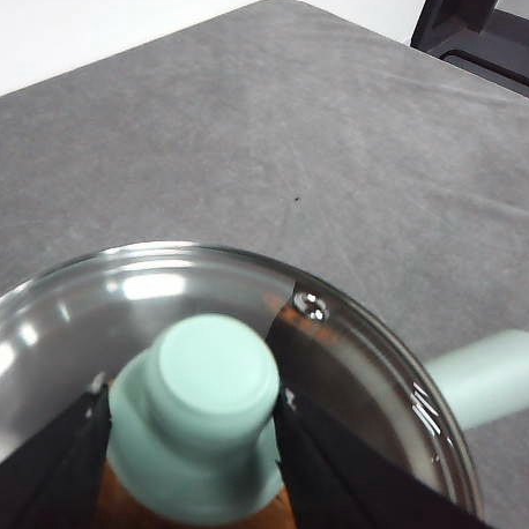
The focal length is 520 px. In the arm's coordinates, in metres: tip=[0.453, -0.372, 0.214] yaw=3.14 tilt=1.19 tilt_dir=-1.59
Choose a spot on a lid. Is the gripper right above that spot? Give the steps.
Lid: pixel (75, 321)
Where the gripper would land: (195, 399)
Gap right in the picture ≈ -0.042 m
Gap up in the picture ≈ 0.058 m
Picture right, in the arm's axes = (cos(yaw), sin(yaw)) = (cos(3.14), sin(3.14)) = (-1.000, 0.002)
Picture up, in the arm's axes = (-sin(yaw), cos(yaw)) = (-0.002, -1.000)
Move = gap right * picture right + gap up * picture up = -0.042 * (-1.000, 0.002) + 0.058 * (-0.002, -1.000) = (0.042, -0.058) m
New position = tip + move = (0.453, -0.372) + (0.042, -0.058) = (0.495, -0.430) m
Length of the move = sqrt(0.042^2 + (-0.058)^2) = 0.072 m
Lined up (within 0.02 m)? 0.072 >= 0.02, so no
